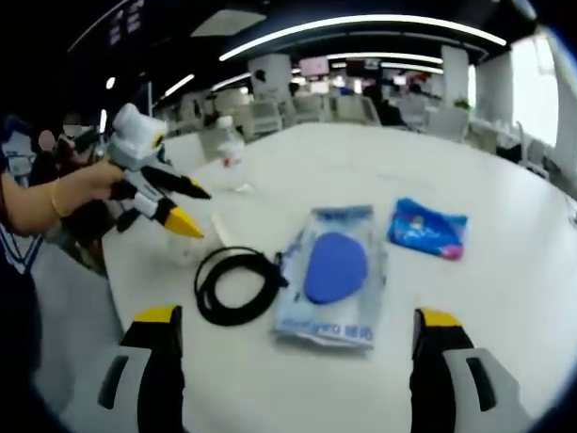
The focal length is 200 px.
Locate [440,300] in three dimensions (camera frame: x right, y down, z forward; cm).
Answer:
(17.9, 9.8, 16.8)

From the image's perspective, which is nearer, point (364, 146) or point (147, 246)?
point (147, 246)

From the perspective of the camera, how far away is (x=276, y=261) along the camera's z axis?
252mm

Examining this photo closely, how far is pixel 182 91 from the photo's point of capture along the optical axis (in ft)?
14.034

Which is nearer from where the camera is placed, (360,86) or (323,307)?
(323,307)

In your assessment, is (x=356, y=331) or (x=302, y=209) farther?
(x=302, y=209)

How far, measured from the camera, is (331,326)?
0.532 feet

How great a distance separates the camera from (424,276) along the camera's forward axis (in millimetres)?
202

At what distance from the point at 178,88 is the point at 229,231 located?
6.149m

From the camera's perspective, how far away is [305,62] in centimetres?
279.7

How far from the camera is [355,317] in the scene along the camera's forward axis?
0.173 metres

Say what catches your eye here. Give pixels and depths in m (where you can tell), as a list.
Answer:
- coil (236, 286): 0.241 m
- clear packet (335, 271)

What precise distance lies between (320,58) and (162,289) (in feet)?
12.475

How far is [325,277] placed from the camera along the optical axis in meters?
0.221

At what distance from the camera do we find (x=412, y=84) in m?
3.510

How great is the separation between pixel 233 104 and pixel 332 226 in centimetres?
574.2

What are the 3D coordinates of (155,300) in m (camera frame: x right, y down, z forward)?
(-0.198, 0.123, 0.229)

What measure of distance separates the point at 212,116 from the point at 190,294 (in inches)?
232.30
